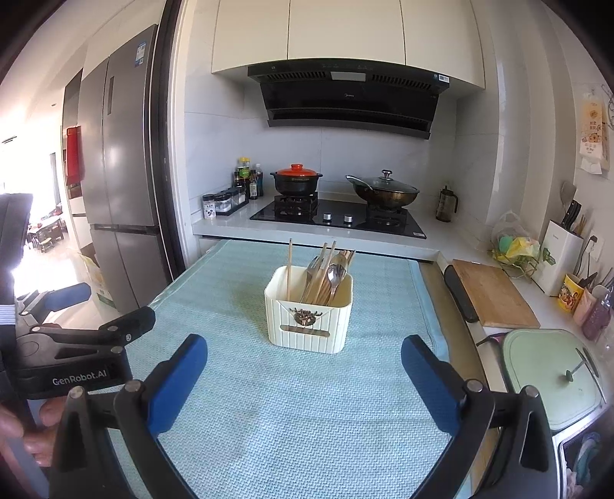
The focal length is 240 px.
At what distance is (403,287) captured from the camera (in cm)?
65.9

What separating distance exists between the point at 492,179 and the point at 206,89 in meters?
1.281

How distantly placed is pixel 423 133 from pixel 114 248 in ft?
6.124

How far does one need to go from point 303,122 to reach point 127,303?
1635 mm

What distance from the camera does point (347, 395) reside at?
366 mm

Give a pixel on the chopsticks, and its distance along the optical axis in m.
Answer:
(289, 265), 0.509 m

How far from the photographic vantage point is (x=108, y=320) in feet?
4.553

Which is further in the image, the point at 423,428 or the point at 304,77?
the point at 304,77

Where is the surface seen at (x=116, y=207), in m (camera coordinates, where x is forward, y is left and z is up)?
(0.939, 0.994, 0.312)

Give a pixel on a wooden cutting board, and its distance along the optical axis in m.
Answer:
(493,294), 0.482 m

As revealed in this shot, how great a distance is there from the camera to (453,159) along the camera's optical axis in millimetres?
1020

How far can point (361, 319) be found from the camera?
0.545 metres

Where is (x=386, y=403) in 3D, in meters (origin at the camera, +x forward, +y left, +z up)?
(0.344, -0.146, -0.243)

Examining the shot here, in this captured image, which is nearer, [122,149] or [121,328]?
[121,328]

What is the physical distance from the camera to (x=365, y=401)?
35.3 cm

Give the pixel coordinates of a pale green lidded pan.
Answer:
[557, 374]

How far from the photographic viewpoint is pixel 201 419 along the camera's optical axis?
0.305 m

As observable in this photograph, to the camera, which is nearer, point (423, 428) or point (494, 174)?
point (423, 428)

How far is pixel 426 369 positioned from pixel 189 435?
1.235 feet

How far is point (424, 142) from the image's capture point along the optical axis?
41.36 inches
